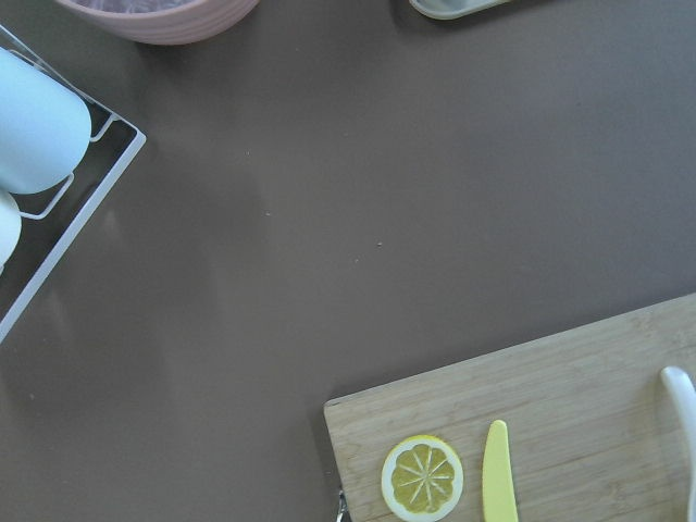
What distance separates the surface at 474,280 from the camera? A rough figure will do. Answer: 0.39 meters
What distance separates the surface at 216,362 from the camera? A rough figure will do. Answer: 0.38 meters
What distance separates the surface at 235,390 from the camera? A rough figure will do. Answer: 0.38 meters
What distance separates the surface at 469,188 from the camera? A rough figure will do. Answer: 0.40 meters
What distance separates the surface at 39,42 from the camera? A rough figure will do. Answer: 0.42 meters
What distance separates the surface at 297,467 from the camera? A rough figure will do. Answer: 0.37 meters
